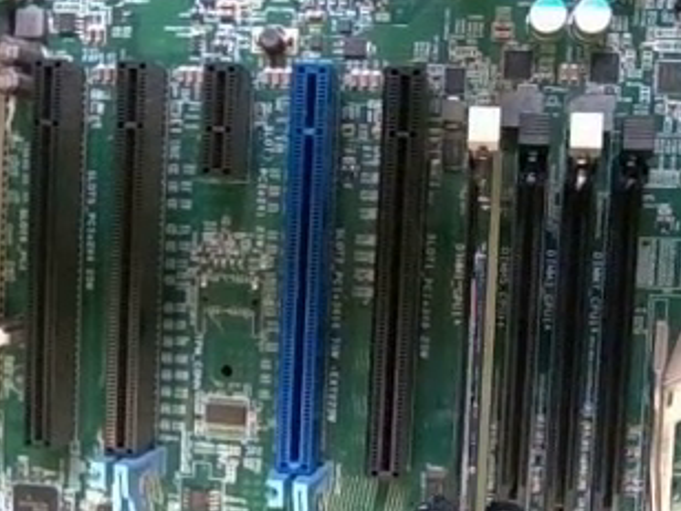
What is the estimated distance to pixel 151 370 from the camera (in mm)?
206

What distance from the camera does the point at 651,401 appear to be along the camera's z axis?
18.5 cm

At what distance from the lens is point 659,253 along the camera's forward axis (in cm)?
18.5

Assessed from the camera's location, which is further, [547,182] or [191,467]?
[191,467]

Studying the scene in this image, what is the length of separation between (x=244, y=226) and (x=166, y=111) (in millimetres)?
33

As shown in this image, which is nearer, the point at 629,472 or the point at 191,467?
the point at 629,472

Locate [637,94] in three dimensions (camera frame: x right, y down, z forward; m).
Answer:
(0.065, -0.035, 0.186)

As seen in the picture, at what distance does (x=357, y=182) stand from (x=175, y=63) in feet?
0.168

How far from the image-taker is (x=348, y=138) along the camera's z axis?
19.9 centimetres

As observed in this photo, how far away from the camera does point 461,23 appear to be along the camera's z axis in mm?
194

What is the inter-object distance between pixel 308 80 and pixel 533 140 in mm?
51

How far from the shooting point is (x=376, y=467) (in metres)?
0.187

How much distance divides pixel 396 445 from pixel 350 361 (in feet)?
0.074

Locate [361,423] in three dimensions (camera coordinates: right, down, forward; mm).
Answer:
(5, 39, 199)

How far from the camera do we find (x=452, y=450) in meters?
0.194

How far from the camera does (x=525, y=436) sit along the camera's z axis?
18.8 centimetres

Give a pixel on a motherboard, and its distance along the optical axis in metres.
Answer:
(222,348), 0.205 metres

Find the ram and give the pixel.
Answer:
(476, 414)
